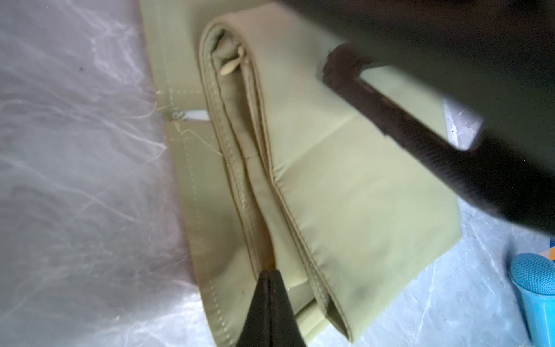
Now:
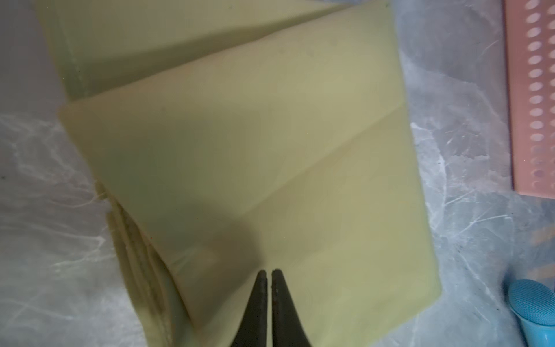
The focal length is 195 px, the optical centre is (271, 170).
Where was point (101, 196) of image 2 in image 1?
[165, 104]
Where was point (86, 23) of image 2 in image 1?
out of view
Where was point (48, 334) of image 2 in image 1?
[112, 232]
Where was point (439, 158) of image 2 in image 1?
[452, 127]
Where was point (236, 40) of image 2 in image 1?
out of view
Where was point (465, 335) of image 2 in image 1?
[473, 303]
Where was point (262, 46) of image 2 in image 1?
out of view
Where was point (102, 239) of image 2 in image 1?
[164, 147]
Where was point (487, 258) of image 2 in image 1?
[492, 231]
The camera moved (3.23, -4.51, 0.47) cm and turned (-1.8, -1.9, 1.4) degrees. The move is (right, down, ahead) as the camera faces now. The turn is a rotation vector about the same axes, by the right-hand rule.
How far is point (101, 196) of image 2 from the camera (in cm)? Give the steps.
Match in image 1: (165, 104)
Lens distortion: small
Corrected for the turn = (165, 104) rotated by (1.8, 1.9, -1.4) degrees = (171, 101)
Shift in y = 101 − 196 = -95 px
Pixels from centre = 101 − 170 = -69 px
Depth = (focal length × move down − pixels from centre × move ahead) ÷ shift = (195 × (-4.51) − (-69) × 0.47) ÷ (-95) = (-879.45 − (-32.43)) ÷ (-95) = -847.02 ÷ (-95) = 8.9 cm
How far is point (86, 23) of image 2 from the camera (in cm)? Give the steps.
Match in image 1: out of view, so can't triangulate
Estimated depth ≈ 7.8 cm
